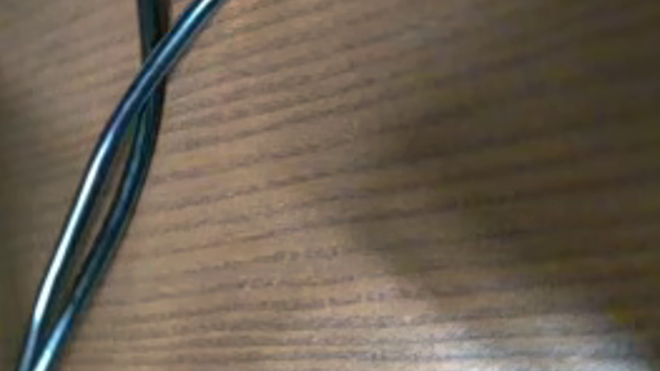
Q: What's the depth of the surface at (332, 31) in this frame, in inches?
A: 5.9
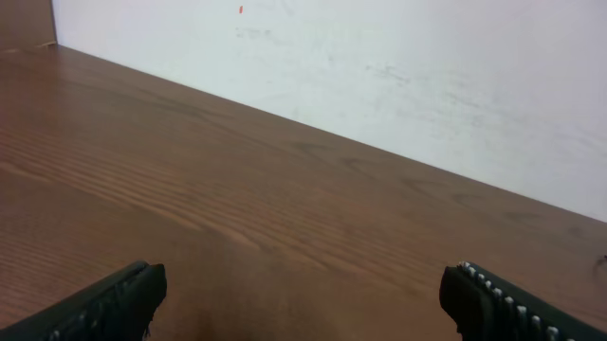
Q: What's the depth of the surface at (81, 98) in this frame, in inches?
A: 17.8
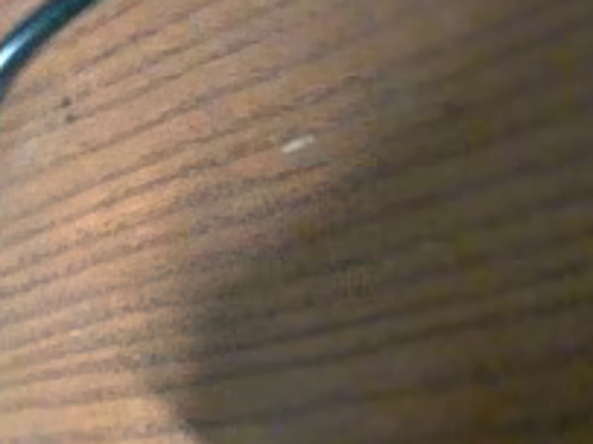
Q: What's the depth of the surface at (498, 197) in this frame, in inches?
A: 4.0
